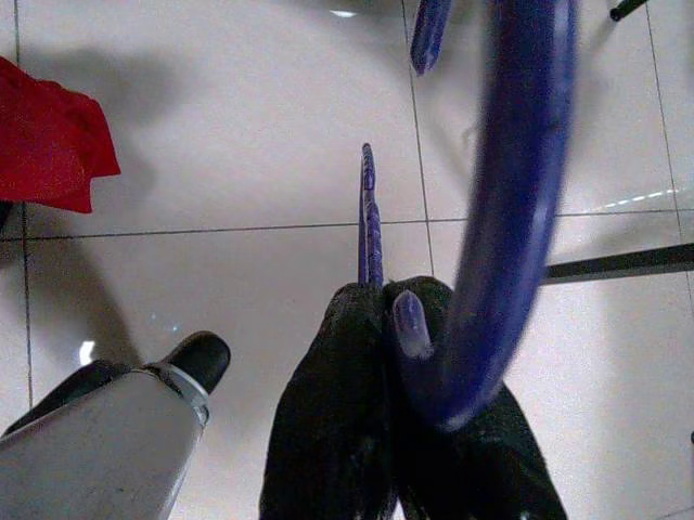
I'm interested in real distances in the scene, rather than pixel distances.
Query: How far off is the point at <169, 371> from the point at <192, 294>? A rough figure will do.
Result: approx 27cm
Query: How far from the camera would you say the point at <169, 371> is? A rough figure will do.
Result: The camera is 34cm from the point at <169, 371>.
Query: Is the gap between the camera and the point at <222, 287> smaller than 80cm? True or false?
Result: True
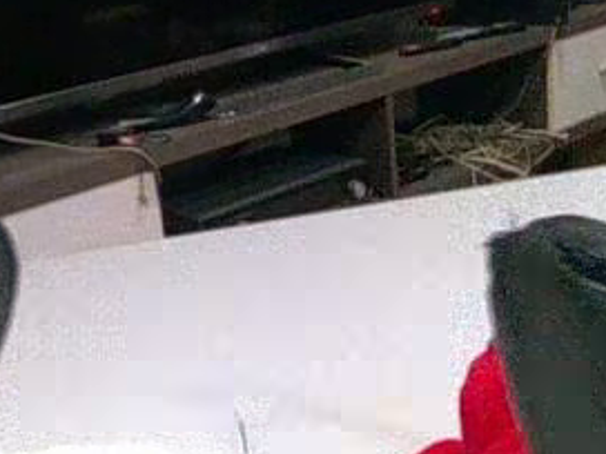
Query: How far off is the point at <137, 421> from the point at <319, 241>? A rough figure will do.
Result: approx 24cm
Query: How far from the camera would you say the point at <183, 410> is? A rough figure will do.
Result: The camera is 44cm from the point at <183, 410>.
Query: Is the gap between the camera and the point at <580, 361> smaller than 7cm? True or false?
Result: False
